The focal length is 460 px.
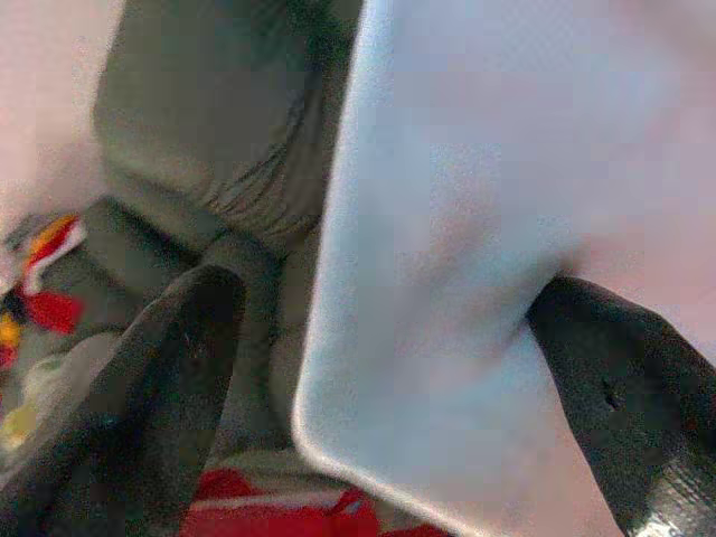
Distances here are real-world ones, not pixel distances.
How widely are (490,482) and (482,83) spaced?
8.7cm

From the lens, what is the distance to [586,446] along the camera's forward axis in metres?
0.078

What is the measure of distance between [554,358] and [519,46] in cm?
5.7

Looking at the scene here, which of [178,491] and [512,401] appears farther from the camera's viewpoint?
[512,401]

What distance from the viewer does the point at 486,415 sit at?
0.102 metres

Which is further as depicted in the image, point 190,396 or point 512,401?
point 512,401

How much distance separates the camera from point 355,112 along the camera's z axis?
2.83 inches

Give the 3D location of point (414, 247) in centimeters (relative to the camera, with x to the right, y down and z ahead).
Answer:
(1.0, -0.4, 8.6)

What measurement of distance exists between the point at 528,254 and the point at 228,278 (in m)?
0.059

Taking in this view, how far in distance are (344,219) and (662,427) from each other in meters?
0.056

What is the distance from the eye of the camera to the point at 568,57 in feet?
0.244

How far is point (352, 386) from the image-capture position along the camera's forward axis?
0.094 meters

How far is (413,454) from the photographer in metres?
0.104

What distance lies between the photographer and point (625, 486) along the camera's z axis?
0.067 metres

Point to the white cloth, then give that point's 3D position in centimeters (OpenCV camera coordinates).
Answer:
[470, 225], at (2.0, -0.8, 8.3)

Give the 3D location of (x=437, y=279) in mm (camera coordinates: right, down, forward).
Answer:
(16, 2, 91)

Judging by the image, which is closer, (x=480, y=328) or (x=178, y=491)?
(x=178, y=491)

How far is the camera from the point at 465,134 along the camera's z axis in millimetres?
76
